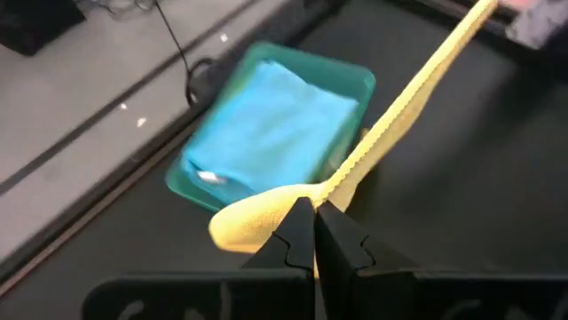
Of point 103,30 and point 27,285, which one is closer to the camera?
point 27,285

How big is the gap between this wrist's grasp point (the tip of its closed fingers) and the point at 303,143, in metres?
0.251

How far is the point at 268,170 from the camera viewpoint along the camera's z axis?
33.8cm

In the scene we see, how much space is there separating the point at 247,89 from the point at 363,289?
14.31 inches

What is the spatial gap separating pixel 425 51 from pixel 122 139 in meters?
1.491

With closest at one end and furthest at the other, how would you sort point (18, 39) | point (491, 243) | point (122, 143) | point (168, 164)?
point (491, 243), point (168, 164), point (122, 143), point (18, 39)

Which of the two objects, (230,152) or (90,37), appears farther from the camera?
(90,37)

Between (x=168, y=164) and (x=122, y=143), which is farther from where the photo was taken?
(x=122, y=143)

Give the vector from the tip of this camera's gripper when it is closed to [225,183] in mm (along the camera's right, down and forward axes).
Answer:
(-83, 5, 238)

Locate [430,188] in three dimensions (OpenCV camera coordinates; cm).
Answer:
(18.7, 3.3, 37.1)

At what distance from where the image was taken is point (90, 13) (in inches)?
78.92

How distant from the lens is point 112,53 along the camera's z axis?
1799 mm

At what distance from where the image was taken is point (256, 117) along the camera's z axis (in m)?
0.370

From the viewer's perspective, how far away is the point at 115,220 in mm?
396

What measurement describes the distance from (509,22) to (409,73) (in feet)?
0.665

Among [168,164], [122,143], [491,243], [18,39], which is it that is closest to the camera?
[491,243]

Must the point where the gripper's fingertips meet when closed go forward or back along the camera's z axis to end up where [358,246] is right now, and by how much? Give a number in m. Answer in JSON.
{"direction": "back", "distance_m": 0.041}

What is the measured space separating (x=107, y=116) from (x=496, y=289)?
73.18 inches

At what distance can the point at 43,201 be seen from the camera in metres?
1.364

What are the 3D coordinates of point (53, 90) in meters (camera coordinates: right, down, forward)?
(-1.392, -0.437, 1.699)

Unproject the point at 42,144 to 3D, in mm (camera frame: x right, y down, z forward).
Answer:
(-1309, -101, 1523)

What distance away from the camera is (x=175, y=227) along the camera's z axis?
1.262ft

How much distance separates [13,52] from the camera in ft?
6.195

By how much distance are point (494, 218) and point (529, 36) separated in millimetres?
305

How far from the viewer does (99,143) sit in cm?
149.1

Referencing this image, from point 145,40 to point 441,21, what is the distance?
185.7cm

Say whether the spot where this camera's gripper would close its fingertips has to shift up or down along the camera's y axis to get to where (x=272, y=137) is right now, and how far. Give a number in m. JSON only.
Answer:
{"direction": "up", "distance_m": 0.052}
